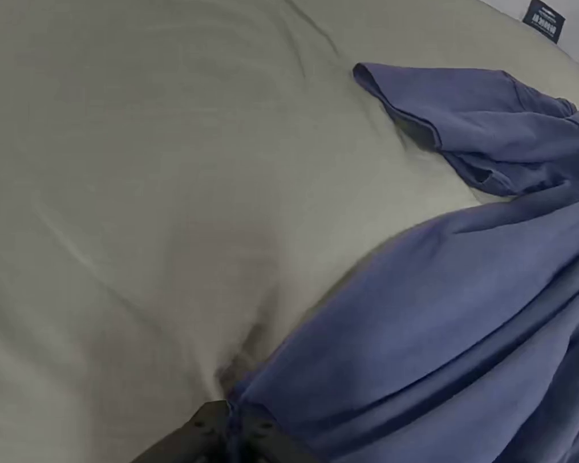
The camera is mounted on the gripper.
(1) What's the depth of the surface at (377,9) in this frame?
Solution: 13.0 in
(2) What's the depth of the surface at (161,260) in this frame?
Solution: 4.7 in
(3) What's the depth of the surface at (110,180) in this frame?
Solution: 5.3 in
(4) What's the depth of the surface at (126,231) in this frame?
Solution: 4.8 in
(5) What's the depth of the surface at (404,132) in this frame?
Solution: 7.4 in
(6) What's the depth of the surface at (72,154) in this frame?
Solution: 5.5 in
